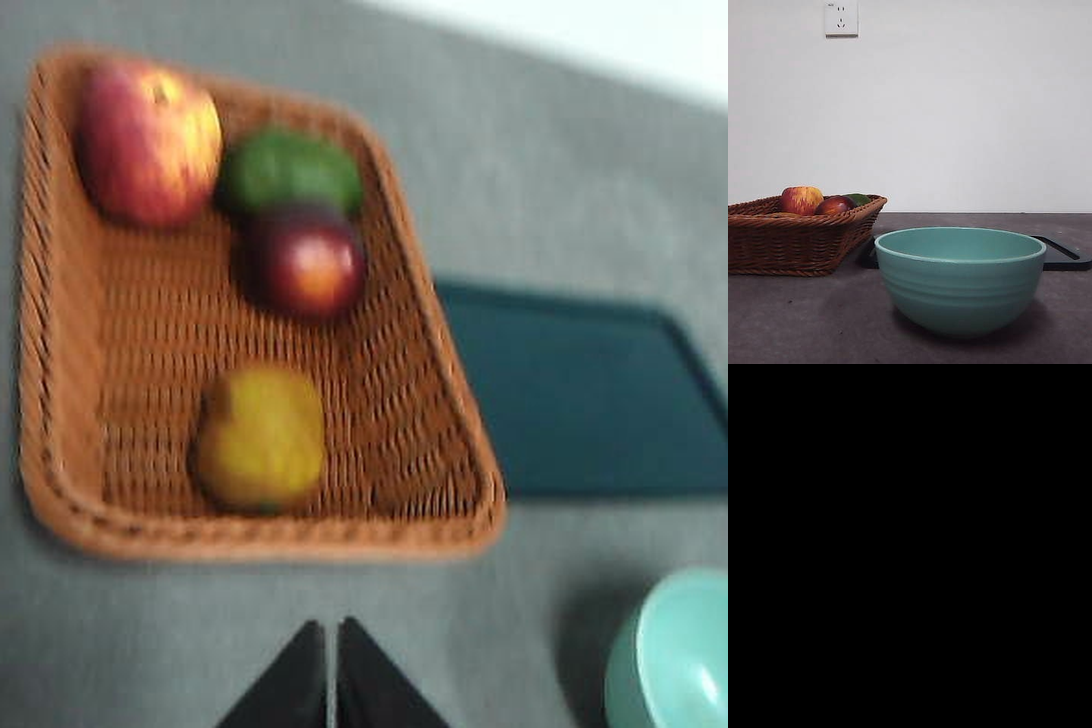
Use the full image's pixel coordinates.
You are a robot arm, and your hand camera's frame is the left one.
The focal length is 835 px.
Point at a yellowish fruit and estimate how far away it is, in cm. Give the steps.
Location: (259, 437)
Edges: (259, 364), (259, 511)
Apparent size = 511 − 364 = 147 px
True size ≈ 6.4 cm
Distance from the camera = focal length × true size / apparent size = 835 × 6.4 / 147 = 36.4 cm
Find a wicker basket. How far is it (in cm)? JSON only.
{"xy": [80, 369], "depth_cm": 35.0}
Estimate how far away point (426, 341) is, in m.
0.409
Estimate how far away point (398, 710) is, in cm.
9.3
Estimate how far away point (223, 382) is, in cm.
35.4
